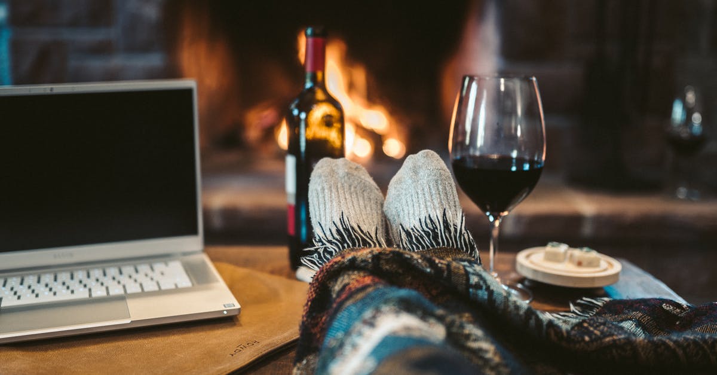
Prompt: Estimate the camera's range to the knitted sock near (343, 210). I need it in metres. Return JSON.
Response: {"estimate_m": 1.07}

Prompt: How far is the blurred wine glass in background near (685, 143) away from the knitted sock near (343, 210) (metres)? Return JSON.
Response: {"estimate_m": 1.10}

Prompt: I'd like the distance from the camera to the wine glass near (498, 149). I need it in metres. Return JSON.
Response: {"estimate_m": 1.10}

